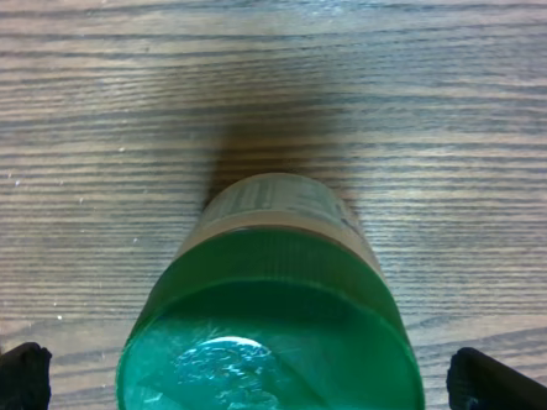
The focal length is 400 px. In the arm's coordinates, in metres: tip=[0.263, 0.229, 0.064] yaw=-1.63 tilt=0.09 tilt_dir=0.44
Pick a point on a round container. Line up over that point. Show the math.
Round container: at (268, 359)
Where the gripper would land: (257, 367)
Gap right in the image: about 0.003 m
Gap up in the image: about 0.018 m
Image right, in the arm's axes = (cos(yaw), sin(yaw)) = (cos(-1.63), sin(-1.63)) = (-0.059, -0.998)
Image up, in the arm's axes = (-sin(yaw), cos(yaw)) = (0.998, -0.059)
Move = gap right * image right + gap up * image up = 0.003 * (-0.059, -0.998) + 0.018 * (0.998, -0.059) = (0.018, -0.004) m
Goal = tip + move = (0.263, 0.229) + (0.018, -0.004) = (0.281, 0.225) m
Distance to move = sqrt(0.018^2 + (-0.004)^2) = 0.018 m
Lined up already (within 0.02 m)? 0.018 < 0.02, so yes
